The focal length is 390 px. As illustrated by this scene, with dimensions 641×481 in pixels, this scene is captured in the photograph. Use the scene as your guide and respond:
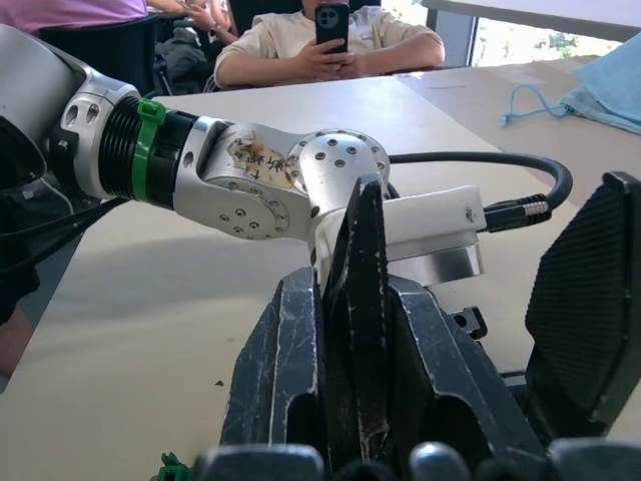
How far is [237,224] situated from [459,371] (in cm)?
17.7

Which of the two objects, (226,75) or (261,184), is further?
(226,75)

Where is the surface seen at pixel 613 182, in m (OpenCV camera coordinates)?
(0.055, -0.010, 0.073)

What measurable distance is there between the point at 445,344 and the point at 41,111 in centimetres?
22.1

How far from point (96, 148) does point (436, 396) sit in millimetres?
207

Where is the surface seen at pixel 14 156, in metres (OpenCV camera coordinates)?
(-0.156, -0.041, 0.197)

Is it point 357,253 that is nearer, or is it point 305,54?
point 357,253

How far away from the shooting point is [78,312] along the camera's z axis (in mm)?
232

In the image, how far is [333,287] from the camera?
0.08 m

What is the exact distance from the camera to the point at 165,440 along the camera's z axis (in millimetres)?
169

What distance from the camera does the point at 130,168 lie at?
207mm

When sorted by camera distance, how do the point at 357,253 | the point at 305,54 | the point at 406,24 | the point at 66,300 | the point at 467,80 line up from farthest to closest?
the point at 406,24 > the point at 305,54 > the point at 467,80 > the point at 66,300 > the point at 357,253

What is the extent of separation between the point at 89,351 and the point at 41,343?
0.03 meters

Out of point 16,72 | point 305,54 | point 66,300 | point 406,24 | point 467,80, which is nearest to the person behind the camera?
point 16,72

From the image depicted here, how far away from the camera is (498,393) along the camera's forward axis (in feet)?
0.20

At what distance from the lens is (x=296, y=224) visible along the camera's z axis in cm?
22.0

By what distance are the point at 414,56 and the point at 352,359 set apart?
1.15 meters

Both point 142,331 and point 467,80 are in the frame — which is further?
point 467,80

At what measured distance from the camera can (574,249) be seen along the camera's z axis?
85 mm

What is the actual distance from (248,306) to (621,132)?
430 mm

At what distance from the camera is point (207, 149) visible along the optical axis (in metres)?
0.21

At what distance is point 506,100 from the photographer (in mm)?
503

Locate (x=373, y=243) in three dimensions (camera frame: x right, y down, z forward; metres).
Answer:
(0.009, 0.001, 0.073)
